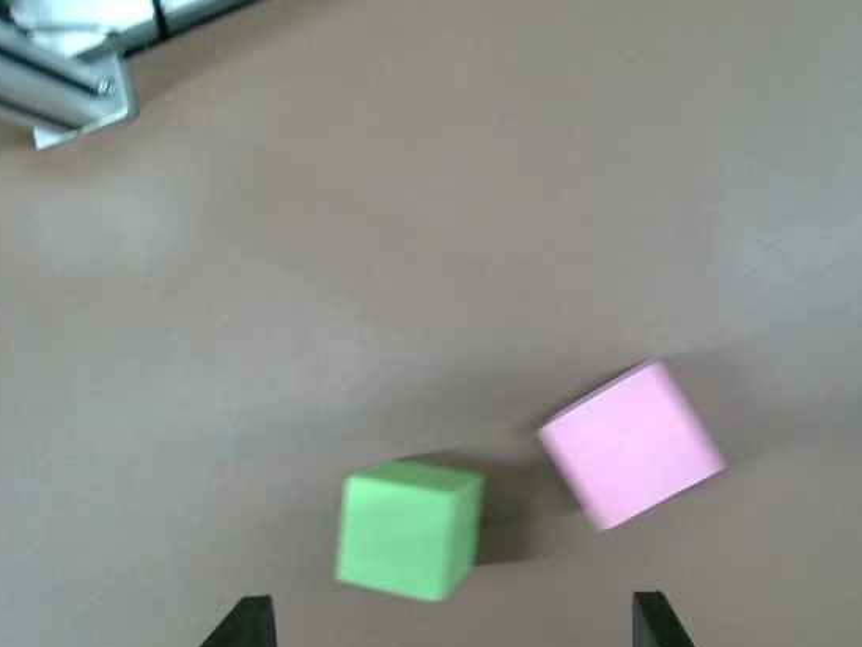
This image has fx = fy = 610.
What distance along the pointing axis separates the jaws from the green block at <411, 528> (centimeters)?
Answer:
15.3 cm
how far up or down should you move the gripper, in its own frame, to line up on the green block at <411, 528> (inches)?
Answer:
down: 1.4 in
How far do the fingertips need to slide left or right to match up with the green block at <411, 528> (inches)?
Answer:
left: 1.3 in
